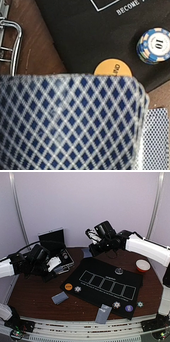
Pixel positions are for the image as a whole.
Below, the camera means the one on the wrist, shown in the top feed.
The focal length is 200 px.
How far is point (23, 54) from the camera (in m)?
0.306
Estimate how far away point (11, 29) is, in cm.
32.1
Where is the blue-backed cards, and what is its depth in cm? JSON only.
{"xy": [53, 136], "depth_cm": 4.8}
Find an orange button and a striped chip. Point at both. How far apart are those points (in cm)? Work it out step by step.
Orange button: at (113, 68), depth ~ 24.3 cm
Striped chip: at (155, 46), depth ~ 21.5 cm
Difference in the image plane ~ 5.2 cm
Depth difference = 24.3 - 21.5 = 2.8 cm
Distance = sqrt(difference in the image plane**2 + depth difference**2) = sqrt(5.2**2 + 2.8**2) = 5.9 cm
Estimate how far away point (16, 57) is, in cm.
30.2
